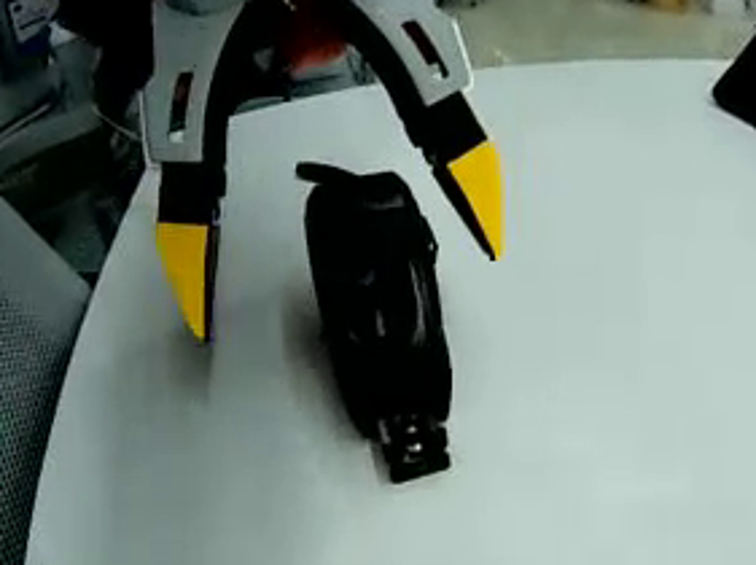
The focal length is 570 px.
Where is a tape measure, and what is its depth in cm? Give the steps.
Position in the image: (378, 310)
Edges: (323, 326), (441, 310)
Apparent size = √((441 - 323)² + (326 - 310)²) = 119 px
Actual size ≈ 4.7 cm
Depth = focal length · actual size / apparent size = 570 · 4.7 / 119 = 22.5 cm
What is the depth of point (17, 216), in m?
0.304
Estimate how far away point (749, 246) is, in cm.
31.1
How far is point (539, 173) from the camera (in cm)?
39.1
